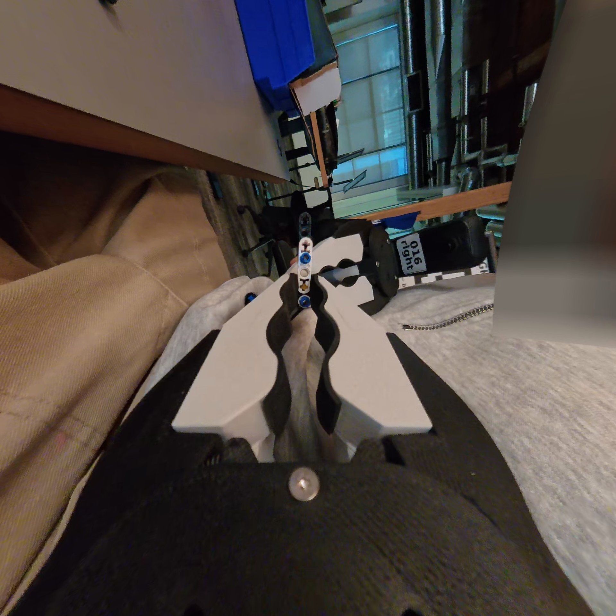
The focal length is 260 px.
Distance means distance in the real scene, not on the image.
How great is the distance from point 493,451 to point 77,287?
0.17m

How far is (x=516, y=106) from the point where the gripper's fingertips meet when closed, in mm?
4501

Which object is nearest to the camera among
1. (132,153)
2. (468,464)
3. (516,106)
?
(468,464)

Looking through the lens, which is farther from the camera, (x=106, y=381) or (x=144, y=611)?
(x=106, y=381)

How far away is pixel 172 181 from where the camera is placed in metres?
0.25

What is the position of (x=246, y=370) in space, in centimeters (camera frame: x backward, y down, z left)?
(-8.0, 1.9, 1.9)

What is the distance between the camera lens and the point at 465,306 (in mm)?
208

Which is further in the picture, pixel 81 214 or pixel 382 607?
pixel 81 214

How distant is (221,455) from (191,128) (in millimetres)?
223

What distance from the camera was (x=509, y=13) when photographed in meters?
3.01

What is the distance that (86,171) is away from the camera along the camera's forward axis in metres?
0.19

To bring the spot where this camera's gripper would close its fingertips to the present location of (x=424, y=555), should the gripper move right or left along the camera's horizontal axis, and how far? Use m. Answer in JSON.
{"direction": "right", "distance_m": 0.019}

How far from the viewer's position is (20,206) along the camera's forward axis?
17.6 centimetres

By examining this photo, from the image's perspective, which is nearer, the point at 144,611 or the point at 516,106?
the point at 144,611

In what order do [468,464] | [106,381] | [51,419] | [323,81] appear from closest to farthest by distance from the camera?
[468,464]
[51,419]
[106,381]
[323,81]

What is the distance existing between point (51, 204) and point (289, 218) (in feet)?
7.30

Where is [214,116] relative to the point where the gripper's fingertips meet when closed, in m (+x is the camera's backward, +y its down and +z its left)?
(-0.084, -0.161, 0.086)

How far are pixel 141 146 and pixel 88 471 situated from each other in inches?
6.67

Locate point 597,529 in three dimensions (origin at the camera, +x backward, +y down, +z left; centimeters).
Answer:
(-7.9, 6.8, -8.9)

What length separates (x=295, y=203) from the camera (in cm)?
219.5

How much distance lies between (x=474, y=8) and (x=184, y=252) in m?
5.37

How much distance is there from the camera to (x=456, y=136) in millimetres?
4372

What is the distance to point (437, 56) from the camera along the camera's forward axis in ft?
13.26

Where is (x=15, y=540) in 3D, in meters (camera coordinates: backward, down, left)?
(-0.087, 0.078, 0.098)

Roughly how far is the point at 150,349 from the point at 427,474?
143 mm

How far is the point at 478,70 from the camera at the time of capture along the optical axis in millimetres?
3520

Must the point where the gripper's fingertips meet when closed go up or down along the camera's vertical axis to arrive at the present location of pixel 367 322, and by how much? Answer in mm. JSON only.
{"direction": "down", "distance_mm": 20}
